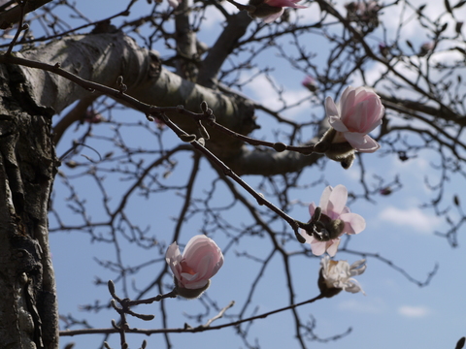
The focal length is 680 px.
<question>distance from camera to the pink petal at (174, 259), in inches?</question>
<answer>21.7 in</answer>
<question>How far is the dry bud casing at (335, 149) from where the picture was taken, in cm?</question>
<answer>51.5 cm</answer>
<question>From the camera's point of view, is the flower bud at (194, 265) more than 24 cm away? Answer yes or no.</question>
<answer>yes</answer>
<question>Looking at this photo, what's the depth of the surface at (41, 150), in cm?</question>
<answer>58.8 cm</answer>
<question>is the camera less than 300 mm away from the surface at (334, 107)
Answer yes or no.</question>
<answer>no</answer>
